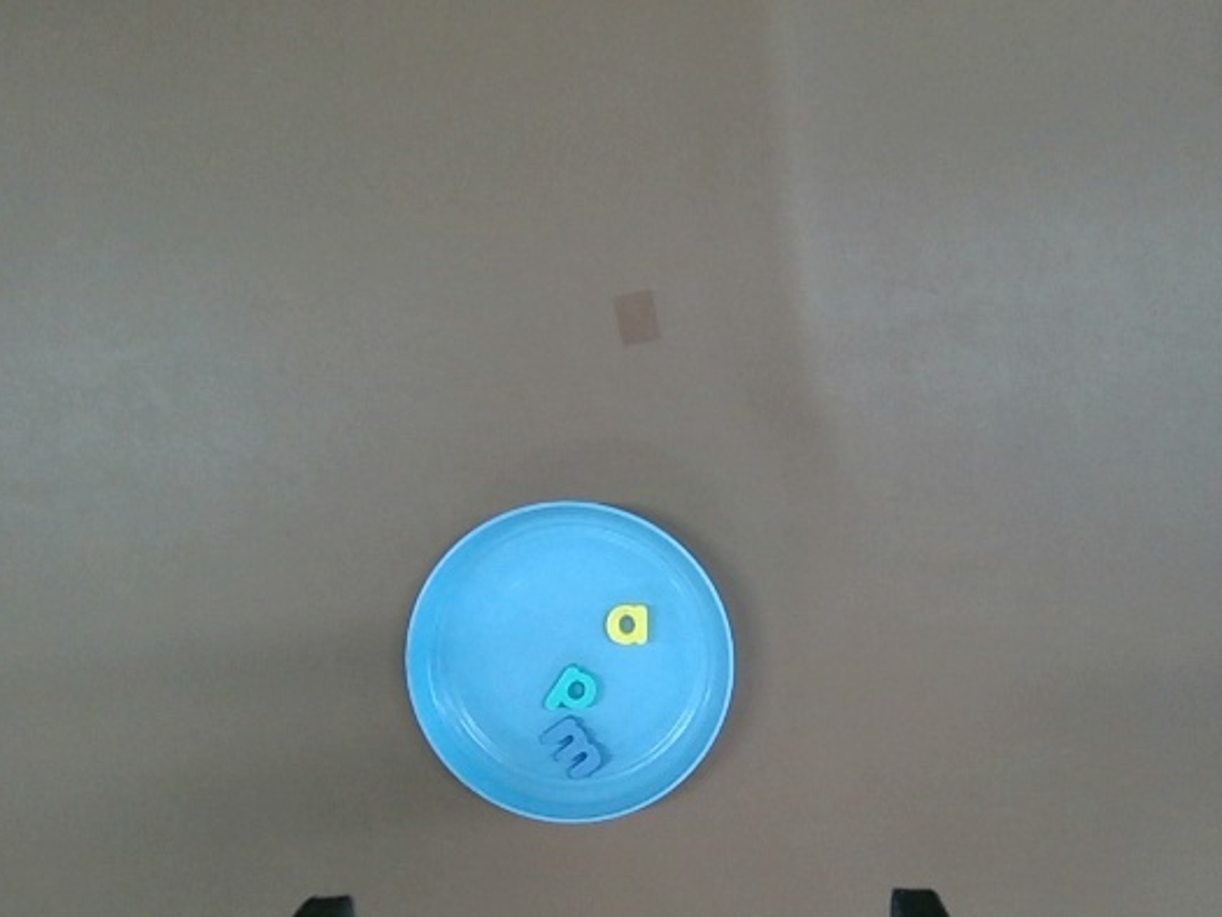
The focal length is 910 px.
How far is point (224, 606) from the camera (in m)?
0.565
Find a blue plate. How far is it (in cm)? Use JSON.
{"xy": [566, 708], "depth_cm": 56.4}
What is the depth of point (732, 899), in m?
0.587
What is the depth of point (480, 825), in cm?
58.2
